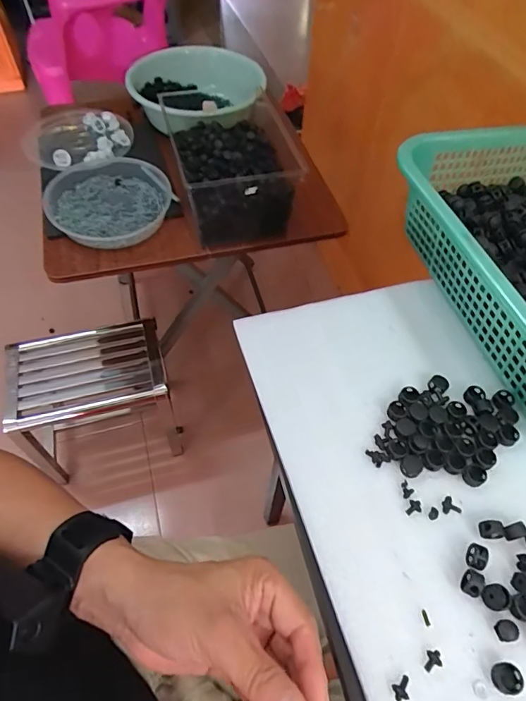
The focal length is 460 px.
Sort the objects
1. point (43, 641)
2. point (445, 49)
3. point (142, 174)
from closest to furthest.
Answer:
1. point (43, 641)
2. point (142, 174)
3. point (445, 49)

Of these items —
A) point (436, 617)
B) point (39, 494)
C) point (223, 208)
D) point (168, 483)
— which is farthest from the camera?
point (168, 483)

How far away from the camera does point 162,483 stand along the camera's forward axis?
115.4cm

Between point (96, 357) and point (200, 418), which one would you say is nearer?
point (96, 357)

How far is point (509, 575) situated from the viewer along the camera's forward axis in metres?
0.337

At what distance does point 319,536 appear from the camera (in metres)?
0.352

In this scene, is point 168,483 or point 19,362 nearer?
point 19,362

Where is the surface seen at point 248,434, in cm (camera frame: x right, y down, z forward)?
(-3.9, 22.3, 121.6)

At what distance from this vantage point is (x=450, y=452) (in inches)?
15.15

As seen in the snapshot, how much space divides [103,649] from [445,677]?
242 millimetres

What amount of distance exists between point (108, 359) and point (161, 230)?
31.3cm

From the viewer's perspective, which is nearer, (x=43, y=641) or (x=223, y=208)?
(x=43, y=641)

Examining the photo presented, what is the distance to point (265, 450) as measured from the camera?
1187 mm

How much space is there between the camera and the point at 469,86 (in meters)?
1.364

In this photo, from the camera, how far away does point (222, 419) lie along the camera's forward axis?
1.251 meters

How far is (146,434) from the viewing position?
4.035 ft

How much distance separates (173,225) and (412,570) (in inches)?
29.34

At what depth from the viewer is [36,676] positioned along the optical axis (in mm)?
280

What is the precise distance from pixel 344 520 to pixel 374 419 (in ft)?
0.310

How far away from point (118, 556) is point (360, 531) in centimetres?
17.9

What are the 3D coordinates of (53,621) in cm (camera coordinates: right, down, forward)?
(-12.5, 16.2, 27.3)

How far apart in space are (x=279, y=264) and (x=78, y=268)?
0.876m

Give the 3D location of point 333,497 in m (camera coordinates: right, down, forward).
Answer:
(0.057, 0.119, 0.368)
